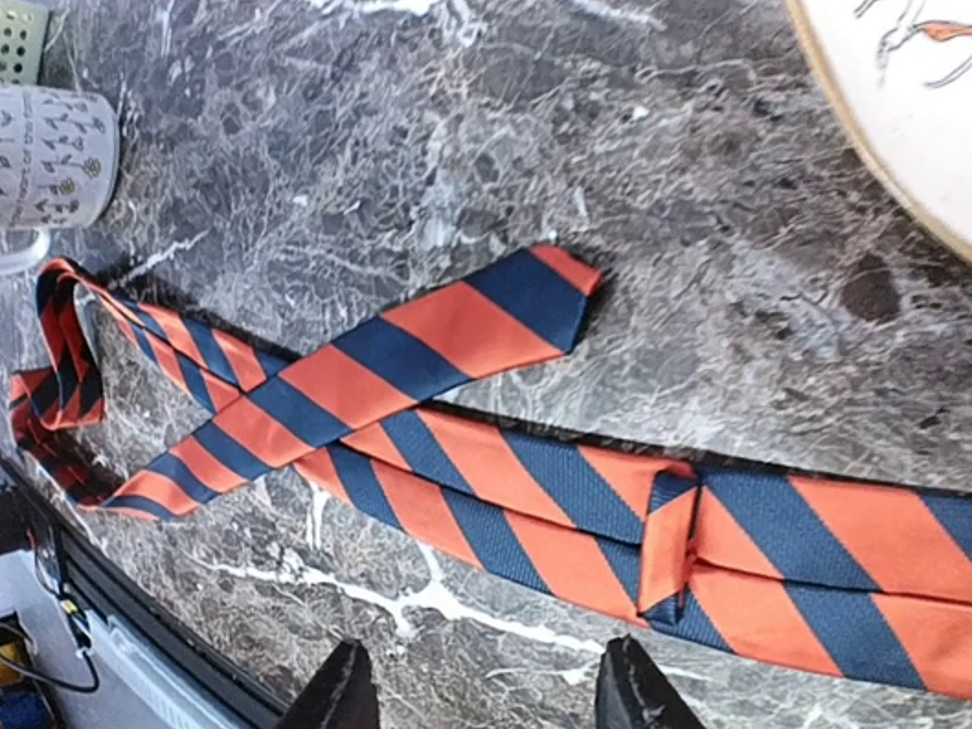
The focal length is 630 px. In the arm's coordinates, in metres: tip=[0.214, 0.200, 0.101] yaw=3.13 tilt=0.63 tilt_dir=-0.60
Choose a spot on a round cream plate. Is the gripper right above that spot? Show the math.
Round cream plate: at (939, 17)
Going straight down, the gripper lands at: (643, 515)
Error right in the image: about 0.078 m
Error up in the image: about 0.127 m
Image right, in the arm's axes = (cos(yaw), sin(yaw)) = (cos(3.13), sin(3.13)) = (-1.000, 0.012)
Image up, in the arm's axes = (-sin(yaw), cos(yaw)) = (-0.012, -1.000)
Move = error right * image right + error up * image up = 0.078 * (-1.000, 0.012) + 0.127 * (-0.012, -1.000) = (-0.080, -0.126) m
New position = tip + move = (0.214, 0.200) + (-0.080, -0.126) = (0.134, 0.074) m
Length of the move = sqrt((-0.080)^2 + (-0.126)^2) = 0.149 m
Lined up (within 0.02 m)? 0.149 >= 0.02, so no
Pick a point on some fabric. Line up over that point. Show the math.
Fabric: at (936, 592)
Going straight down, the gripper lands at: (643, 515)
Error right in the image: about 0.083 m
Error up in the image: about -0.017 m
Image right, in the arm's axes = (cos(yaw), sin(yaw)) = (cos(3.13), sin(3.13)) = (-1.000, 0.012)
Image up, in the arm's axes = (-sin(yaw), cos(yaw)) = (-0.012, -1.000)
Move = error right * image right + error up * image up = 0.083 * (-1.000, 0.012) + (-0.017) * (-0.012, -1.000) = (-0.083, 0.018) m
New position = tip + move = (0.214, 0.200) + (-0.083, 0.018) = (0.131, 0.218) m
Length of the move = sqrt((-0.083)^2 + 0.018^2) = 0.085 m
Already lined up (within 0.02 m)? 0.085 >= 0.02, so no
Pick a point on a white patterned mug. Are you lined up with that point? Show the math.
White patterned mug: at (13, 157)
Going straight down, the gripper lands at: (643, 515)
Error right in the image: about -0.304 m
Error up in the image: about 0.136 m
Image right, in the arm's axes = (cos(yaw), sin(yaw)) = (cos(3.13), sin(3.13)) = (-1.000, 0.012)
Image up, in the arm's axes = (-sin(yaw), cos(yaw)) = (-0.012, -1.000)
Move = error right * image right + error up * image up = -0.304 * (-1.000, 0.012) + 0.136 * (-0.012, -1.000) = (0.302, -0.140) m
New position = tip + move = (0.214, 0.200) + (0.302, -0.140) = (0.516, 0.060) m
Length of the move = sqrt(0.302^2 + (-0.140)^2) = 0.333 m
Lined up (within 0.02 m)? 0.333 >= 0.02, so no
